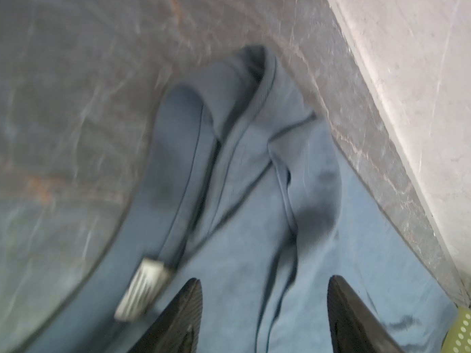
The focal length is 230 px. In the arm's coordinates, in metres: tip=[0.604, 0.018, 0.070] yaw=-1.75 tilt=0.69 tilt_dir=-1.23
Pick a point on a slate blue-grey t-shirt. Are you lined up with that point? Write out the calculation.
Slate blue-grey t-shirt: pixel (240, 180)
Spot straight below the gripper: (214, 246)
Error right in the image ~ 0.016 m
Error up in the image ~ 0.034 m
Image right, in the arm's axes = (cos(yaw), sin(yaw)) = (cos(-1.75), sin(-1.75)) = (-0.178, -0.984)
Image up, in the arm's axes = (-sin(yaw), cos(yaw)) = (0.984, -0.178)
Move = error right * image right + error up * image up = 0.016 * (-0.178, -0.984) + 0.034 * (0.984, -0.178) = (0.031, -0.022) m
New position = tip + move = (0.604, 0.018) + (0.031, -0.022) = (0.635, -0.004) m
Distance to move = sqrt(0.031**2 + (-0.022)**2) = 0.038 m
Lined up (within 0.02 m)? 0.038 >= 0.02, so no
